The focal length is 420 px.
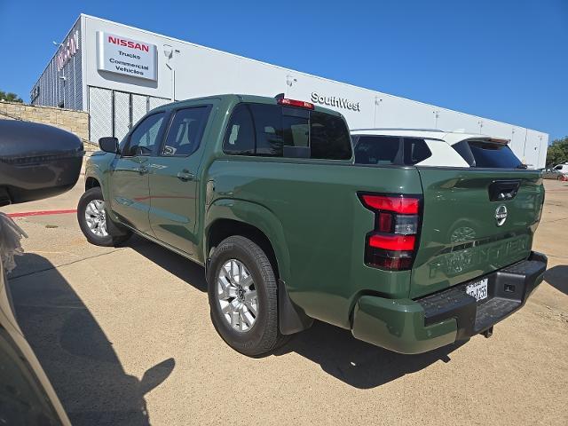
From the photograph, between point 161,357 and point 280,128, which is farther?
point 280,128

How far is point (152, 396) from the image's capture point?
2568 mm

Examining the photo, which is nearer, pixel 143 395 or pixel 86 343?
pixel 143 395

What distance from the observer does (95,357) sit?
296cm

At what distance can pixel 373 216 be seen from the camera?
2.14 metres

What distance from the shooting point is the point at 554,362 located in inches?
127

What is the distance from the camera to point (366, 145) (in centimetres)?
741

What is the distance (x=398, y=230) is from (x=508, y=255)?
1.36m

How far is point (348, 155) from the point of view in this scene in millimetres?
4484

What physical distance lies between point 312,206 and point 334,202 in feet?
0.54

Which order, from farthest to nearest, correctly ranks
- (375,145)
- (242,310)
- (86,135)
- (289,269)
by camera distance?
1. (86,135)
2. (375,145)
3. (242,310)
4. (289,269)

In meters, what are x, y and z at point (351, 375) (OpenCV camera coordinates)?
(0.47, 1.13, 2.90)

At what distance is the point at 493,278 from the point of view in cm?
285

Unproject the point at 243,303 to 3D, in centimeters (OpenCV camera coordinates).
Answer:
(-30, 67, 308)

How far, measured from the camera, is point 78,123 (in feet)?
59.3

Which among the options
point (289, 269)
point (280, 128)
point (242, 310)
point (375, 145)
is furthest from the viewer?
point (375, 145)

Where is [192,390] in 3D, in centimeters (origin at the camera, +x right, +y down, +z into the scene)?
(-58, 112, 263)

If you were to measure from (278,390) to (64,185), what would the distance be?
1.77m

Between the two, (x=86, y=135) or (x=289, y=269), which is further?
(x=86, y=135)

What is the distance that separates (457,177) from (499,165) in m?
4.38

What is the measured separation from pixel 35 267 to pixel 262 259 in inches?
132

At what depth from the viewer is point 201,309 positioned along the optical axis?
386 cm

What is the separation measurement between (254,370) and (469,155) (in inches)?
186
